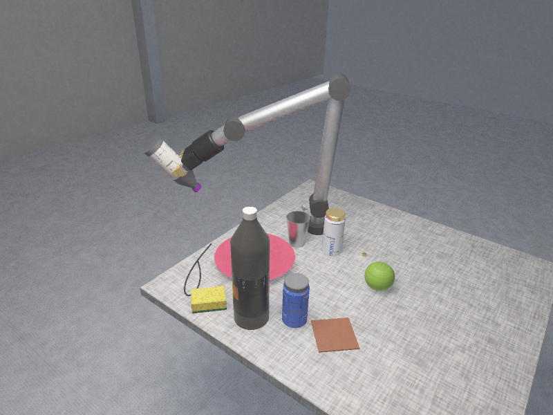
### what is distance of the cup at [297, 229] to the camera
Answer in centimeters. Round it.
124 cm.

### Give an estimate of the distance between pixel [376, 254] and the bottle at [250, 272]. Answer in centimeters. Round it.
51 cm.

### Please tell me the depth of the bottle at [250, 272] as seen from the camera. Answer in centimeters. Round it.
91 cm.

### Assess if pixel [283, 355] is at a larger distance from the camera than pixel [300, 239].
No.

### How far into the scene is the sponge at [208, 299], counting from the camera? Answer in centimeters. Round it.
104 cm.

### Which one is closer to the lens, pixel [372, 362] or pixel [174, 292], in this image?
Pixel [372, 362].

